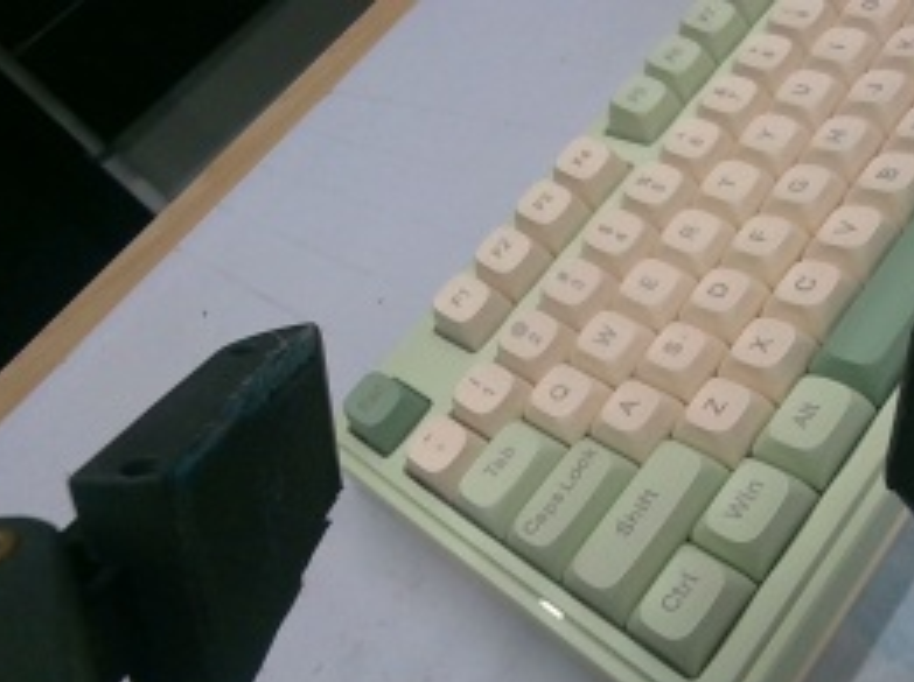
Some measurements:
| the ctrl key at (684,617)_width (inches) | 0.6 |
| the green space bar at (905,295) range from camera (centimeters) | 16.8 |
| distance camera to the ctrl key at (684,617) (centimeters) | 14.8 |
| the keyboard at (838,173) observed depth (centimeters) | 19.7 |
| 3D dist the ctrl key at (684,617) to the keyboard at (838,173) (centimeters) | 12.4 |
